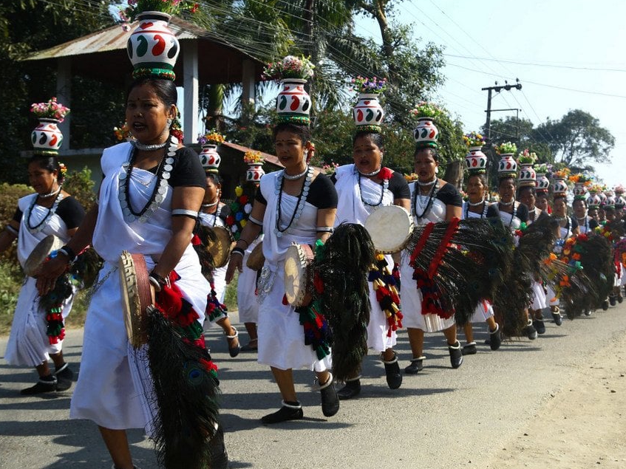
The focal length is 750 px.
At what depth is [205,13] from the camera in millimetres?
21663

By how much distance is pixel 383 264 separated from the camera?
21.4ft

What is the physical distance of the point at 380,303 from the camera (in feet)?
21.5

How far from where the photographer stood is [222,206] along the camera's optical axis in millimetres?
9697

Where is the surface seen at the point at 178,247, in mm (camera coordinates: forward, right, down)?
(3891, -690, 65)

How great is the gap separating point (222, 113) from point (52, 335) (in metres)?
20.4

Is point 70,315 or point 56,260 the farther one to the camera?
point 70,315

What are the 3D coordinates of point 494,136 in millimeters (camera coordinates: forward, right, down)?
(58578, 14168, -7658)

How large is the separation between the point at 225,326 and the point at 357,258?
12.6 ft

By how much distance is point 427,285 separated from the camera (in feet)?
23.0

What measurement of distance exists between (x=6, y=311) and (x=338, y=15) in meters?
14.8

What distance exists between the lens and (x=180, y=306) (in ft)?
12.9

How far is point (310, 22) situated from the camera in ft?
73.7

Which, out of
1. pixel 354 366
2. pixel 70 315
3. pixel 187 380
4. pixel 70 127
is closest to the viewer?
pixel 187 380

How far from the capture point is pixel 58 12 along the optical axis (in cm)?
2209

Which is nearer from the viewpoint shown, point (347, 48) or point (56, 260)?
point (56, 260)

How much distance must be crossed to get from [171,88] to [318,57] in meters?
19.0

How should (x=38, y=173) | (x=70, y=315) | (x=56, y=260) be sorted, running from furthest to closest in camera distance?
(x=70, y=315)
(x=38, y=173)
(x=56, y=260)

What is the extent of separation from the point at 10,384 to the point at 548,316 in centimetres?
1056

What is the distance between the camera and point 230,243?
27.3 feet

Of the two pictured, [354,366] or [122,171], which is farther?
[354,366]

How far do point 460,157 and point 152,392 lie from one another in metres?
24.6

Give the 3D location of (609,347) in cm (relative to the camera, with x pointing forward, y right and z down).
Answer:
(1006, 398, 152)
